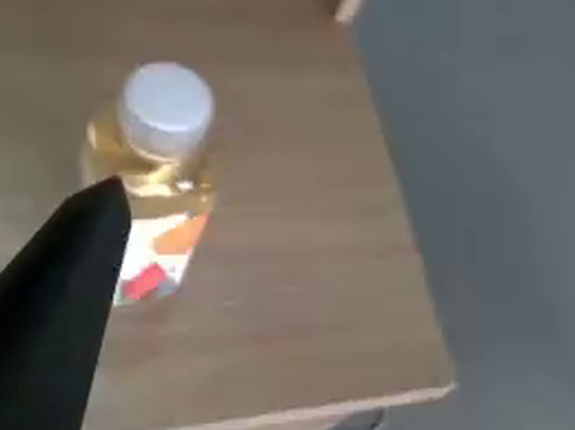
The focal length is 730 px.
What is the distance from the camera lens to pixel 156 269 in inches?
15.78

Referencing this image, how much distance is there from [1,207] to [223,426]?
0.193 metres

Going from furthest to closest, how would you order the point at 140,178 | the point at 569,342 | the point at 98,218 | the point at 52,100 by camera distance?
the point at 569,342
the point at 52,100
the point at 140,178
the point at 98,218

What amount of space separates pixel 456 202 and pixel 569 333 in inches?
14.84

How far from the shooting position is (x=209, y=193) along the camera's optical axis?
35.6 cm

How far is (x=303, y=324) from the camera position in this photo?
49.0 cm

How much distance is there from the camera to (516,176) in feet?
5.476

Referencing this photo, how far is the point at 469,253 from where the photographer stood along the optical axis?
1.531 meters

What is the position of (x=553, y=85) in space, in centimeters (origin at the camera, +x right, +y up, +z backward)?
(70.1, 34.2, -185.4)

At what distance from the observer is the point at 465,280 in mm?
1499

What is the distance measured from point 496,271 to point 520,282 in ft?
0.210

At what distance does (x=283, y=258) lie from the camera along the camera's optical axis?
50.9 centimetres

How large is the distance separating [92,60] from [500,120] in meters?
1.370

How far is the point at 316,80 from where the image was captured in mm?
598

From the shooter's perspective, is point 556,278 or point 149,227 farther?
point 556,278

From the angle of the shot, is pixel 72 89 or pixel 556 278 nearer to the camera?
pixel 72 89

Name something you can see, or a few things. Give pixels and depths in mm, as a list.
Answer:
- yellow drink bottle (156,169): 328 mm

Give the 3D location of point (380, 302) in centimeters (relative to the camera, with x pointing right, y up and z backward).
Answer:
(6.8, -6.3, -51.8)
